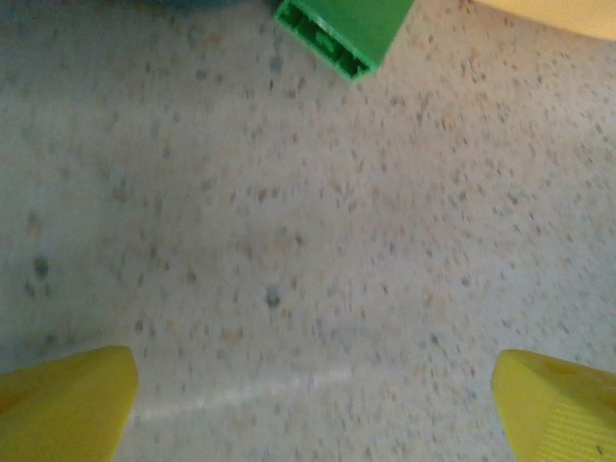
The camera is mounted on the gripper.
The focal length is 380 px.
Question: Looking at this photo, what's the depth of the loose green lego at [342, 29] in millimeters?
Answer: 101

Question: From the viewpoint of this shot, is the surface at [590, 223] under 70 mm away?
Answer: Nope.

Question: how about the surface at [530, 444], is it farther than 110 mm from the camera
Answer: Nope.

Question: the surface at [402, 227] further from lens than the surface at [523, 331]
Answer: Nope.

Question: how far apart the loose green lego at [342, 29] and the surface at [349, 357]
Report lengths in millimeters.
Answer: 107

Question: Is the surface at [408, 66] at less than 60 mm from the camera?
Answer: Nope.

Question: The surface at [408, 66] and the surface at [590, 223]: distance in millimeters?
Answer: 124

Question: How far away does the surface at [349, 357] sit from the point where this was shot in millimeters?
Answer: 136

